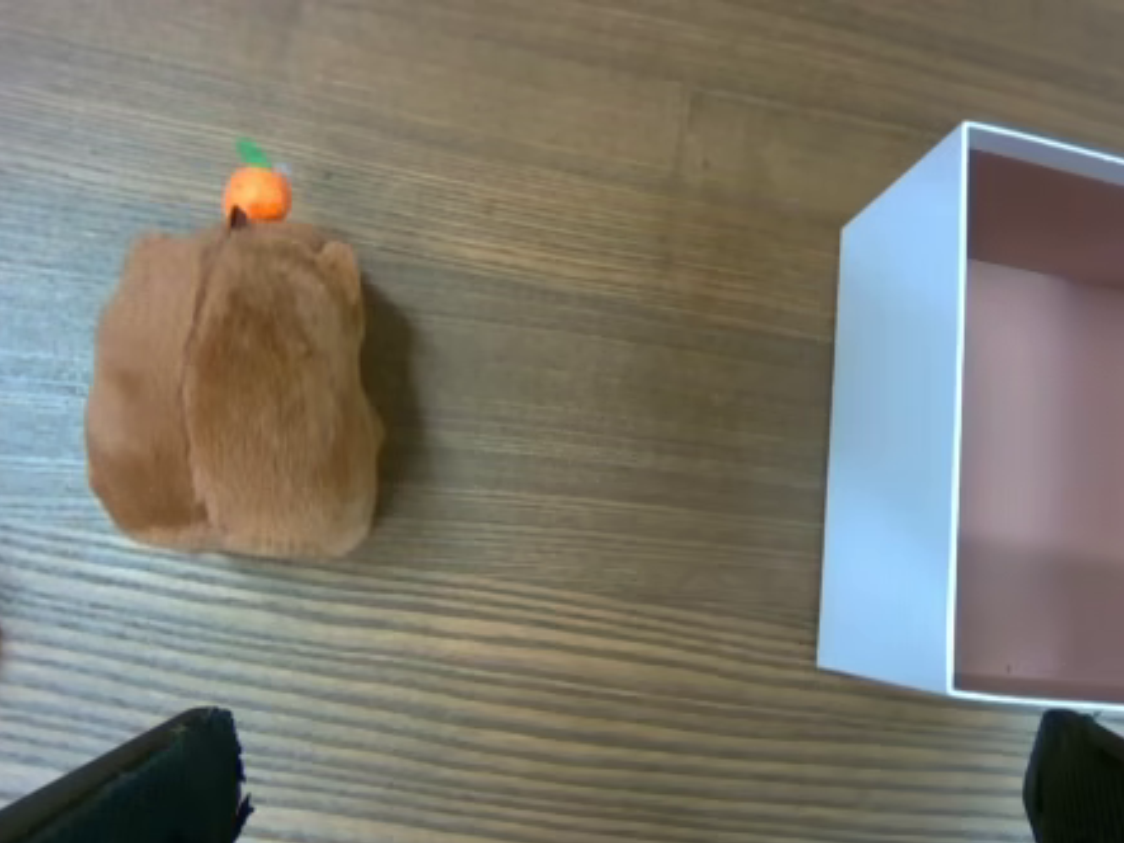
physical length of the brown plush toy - 10.1 centimeters
